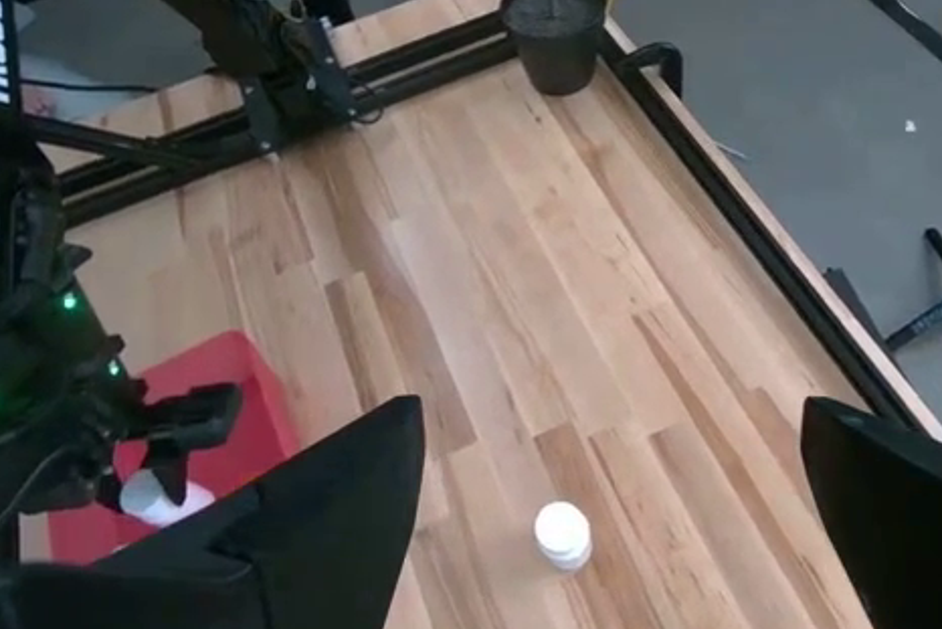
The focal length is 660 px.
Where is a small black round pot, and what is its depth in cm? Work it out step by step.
Position in the image: (556, 41)
Endpoints: (510, 32), (601, 32)
Size in pixels = 601 - 510 = 91 px
Actual size: about 10.0 cm
Depth = focal length * actual size / size in pixels = 660 * 10.0 / 91 = 72.5 cm
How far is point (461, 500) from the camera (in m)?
0.560
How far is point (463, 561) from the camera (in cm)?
53.5
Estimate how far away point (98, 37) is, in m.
2.355
